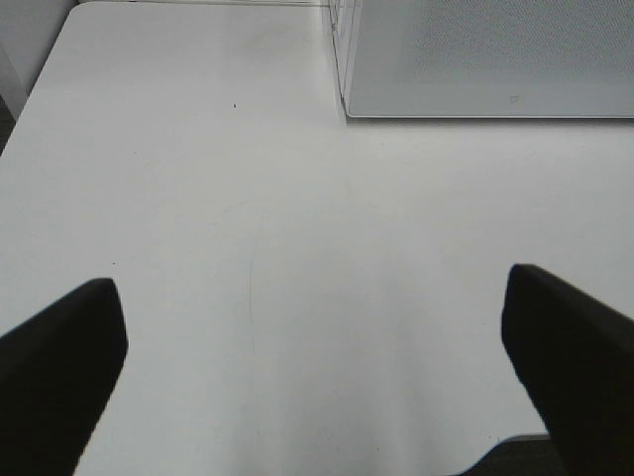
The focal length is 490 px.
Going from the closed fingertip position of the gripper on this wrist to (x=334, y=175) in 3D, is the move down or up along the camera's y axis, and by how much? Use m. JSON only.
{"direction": "up", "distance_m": 0.074}

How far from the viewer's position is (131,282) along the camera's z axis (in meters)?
0.409

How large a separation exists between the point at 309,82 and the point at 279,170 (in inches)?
5.79

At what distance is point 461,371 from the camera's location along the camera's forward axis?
1.233ft

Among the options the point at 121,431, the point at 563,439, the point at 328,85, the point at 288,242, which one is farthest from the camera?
the point at 328,85

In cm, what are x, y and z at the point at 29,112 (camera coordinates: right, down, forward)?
(-30.7, -11.1, 53.1)

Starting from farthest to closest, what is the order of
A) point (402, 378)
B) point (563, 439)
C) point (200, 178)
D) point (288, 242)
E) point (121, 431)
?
point (200, 178), point (288, 242), point (402, 378), point (121, 431), point (563, 439)

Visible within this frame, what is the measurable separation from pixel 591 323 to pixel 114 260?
40.0 centimetres

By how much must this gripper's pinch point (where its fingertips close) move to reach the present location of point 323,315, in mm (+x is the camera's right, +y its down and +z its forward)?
(7, 49, 278)

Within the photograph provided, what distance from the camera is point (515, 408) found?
36.1cm

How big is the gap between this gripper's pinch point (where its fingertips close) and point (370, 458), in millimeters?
255

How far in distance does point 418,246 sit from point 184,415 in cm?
23.9

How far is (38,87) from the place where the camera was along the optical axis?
1.827ft

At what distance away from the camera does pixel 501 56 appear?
47.8 centimetres

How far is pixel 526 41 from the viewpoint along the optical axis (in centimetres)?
46.7

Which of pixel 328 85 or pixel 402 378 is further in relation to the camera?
pixel 328 85

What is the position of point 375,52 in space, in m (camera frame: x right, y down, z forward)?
(0.057, -0.154, 0.461)

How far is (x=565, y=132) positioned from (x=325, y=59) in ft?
0.961

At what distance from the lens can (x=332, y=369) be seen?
37.1 centimetres

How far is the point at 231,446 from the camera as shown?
335mm

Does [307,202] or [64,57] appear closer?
[307,202]

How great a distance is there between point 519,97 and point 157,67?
414 mm

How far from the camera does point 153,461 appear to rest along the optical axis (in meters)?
0.328

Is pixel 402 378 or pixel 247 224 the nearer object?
pixel 402 378

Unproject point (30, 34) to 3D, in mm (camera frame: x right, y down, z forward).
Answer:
(-319, -204, 552)

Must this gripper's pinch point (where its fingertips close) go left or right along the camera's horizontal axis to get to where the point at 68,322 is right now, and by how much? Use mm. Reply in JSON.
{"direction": "left", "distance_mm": 49}

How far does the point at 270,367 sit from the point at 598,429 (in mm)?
304
